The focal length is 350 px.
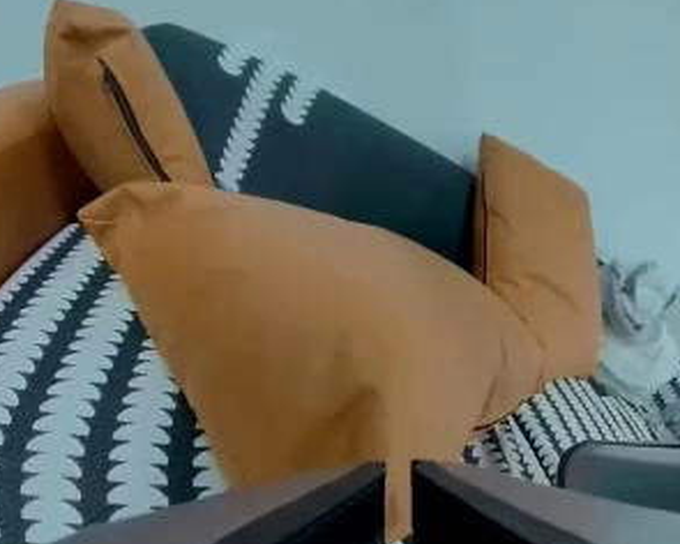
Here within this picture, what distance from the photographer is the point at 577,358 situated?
63.3 cm

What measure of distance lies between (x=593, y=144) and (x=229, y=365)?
3.365 feet

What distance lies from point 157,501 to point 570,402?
0.75m

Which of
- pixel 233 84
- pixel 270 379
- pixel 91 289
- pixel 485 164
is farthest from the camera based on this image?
pixel 485 164

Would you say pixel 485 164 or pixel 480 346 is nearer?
pixel 480 346

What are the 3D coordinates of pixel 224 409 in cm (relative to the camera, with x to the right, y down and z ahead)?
(-6.6, 7.6, 18.9)

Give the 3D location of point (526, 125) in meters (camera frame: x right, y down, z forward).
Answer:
(0.438, -0.363, 0.730)

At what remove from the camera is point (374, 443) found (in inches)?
6.04

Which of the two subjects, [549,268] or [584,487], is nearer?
[584,487]

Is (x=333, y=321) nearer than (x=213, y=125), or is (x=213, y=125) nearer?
(x=333, y=321)

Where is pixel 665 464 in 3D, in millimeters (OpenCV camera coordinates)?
(88, 54, 63)

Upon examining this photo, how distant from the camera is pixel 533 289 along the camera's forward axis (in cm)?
61.2

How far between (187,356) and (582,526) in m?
0.21

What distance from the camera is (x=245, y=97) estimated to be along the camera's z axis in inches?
22.57

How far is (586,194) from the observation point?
30.75 inches

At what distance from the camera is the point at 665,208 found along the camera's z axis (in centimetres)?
92.3

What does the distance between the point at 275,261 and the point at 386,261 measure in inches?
3.99

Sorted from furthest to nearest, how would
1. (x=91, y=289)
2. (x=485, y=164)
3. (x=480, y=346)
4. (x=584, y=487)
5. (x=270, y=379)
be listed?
(x=485, y=164)
(x=91, y=289)
(x=480, y=346)
(x=270, y=379)
(x=584, y=487)

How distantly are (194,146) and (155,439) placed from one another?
0.35m

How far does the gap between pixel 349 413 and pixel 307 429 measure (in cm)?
2.3

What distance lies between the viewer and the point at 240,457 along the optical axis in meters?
0.18

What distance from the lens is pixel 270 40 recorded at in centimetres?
59.1

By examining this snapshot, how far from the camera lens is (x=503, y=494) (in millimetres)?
74
